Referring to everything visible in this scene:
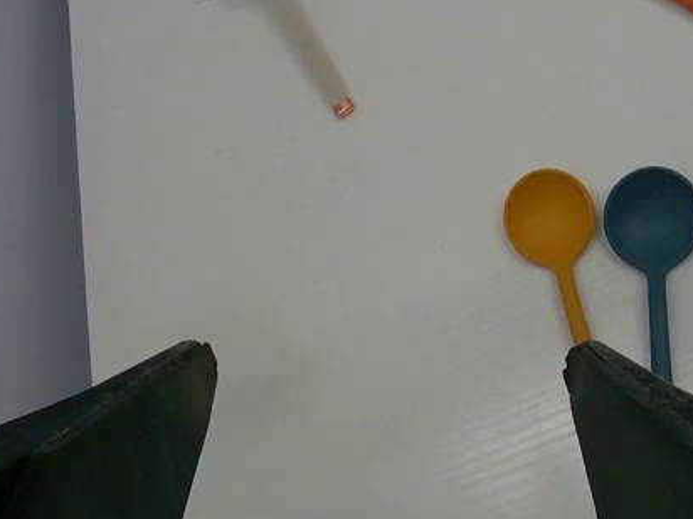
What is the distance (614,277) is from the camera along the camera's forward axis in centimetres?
28.5

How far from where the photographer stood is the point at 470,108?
0.349 meters

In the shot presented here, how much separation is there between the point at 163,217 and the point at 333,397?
0.175m

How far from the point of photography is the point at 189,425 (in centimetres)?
13.8

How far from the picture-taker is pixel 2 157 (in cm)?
46.8

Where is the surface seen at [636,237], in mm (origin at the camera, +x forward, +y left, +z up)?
(278, -128, 10)

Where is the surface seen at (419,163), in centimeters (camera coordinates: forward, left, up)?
(35.3, -4.0, 5.1)

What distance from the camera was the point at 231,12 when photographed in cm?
46.4

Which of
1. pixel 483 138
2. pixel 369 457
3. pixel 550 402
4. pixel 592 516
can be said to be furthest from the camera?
pixel 483 138

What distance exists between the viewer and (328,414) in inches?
13.13

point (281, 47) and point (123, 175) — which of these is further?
point (123, 175)

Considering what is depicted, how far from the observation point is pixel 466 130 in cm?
34.6

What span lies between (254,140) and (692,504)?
367 millimetres

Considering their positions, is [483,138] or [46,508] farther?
[483,138]

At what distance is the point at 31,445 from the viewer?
0.089 m

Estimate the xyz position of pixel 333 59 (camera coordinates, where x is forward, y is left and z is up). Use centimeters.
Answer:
(40.6, 0.7, 12.2)

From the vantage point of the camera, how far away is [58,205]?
49.2cm

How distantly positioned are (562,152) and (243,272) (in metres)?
0.190

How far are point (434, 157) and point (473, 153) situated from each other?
22mm

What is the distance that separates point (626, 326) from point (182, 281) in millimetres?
257

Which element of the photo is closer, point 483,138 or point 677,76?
point 677,76

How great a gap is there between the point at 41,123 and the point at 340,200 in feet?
0.895

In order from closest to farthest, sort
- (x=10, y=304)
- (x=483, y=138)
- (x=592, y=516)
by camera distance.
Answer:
(x=592, y=516), (x=483, y=138), (x=10, y=304)
